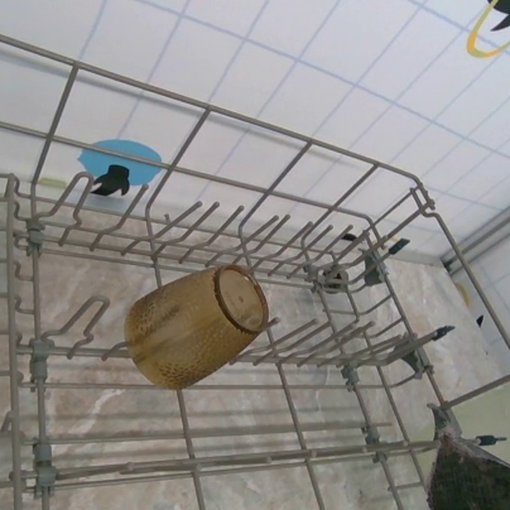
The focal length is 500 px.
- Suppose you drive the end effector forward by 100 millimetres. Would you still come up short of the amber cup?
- Yes
